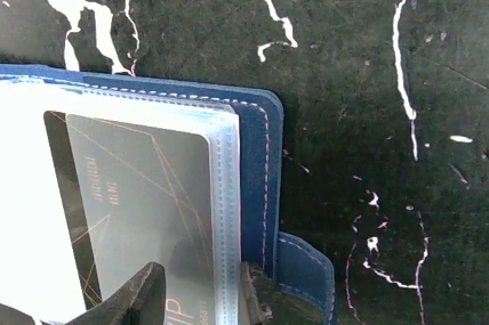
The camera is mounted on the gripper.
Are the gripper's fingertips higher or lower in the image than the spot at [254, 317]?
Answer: higher
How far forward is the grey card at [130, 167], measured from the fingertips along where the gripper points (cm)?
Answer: 2.0
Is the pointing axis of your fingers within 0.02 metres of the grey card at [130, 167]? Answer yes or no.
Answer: no
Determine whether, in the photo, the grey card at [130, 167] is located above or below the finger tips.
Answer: above
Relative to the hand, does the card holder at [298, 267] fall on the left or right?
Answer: right
